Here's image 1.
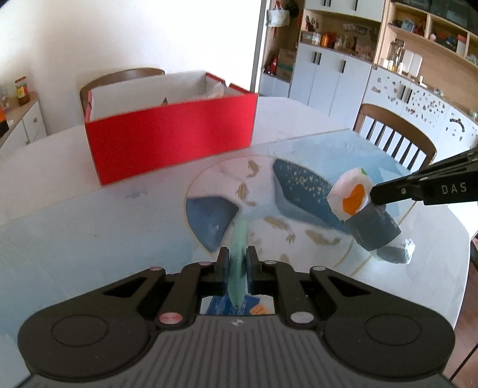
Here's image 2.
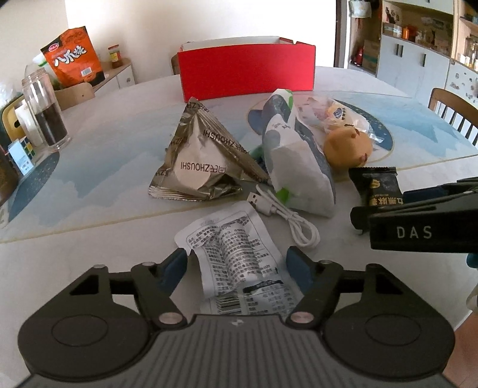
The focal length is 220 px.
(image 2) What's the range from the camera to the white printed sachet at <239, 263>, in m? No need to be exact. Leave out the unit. 0.14
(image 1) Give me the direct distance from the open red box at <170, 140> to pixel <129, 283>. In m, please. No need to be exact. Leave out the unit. 0.27
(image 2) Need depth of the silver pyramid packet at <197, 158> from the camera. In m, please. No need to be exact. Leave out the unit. 0.19
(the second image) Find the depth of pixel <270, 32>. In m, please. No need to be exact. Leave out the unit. 1.04
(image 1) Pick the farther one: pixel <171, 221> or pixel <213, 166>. pixel <213, 166>
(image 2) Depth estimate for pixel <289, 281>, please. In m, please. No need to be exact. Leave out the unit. 0.13
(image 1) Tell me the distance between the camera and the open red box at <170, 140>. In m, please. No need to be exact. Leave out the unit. 0.32
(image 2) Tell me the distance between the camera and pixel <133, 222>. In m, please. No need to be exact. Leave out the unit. 0.20
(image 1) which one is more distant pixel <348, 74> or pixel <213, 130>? pixel <348, 74>
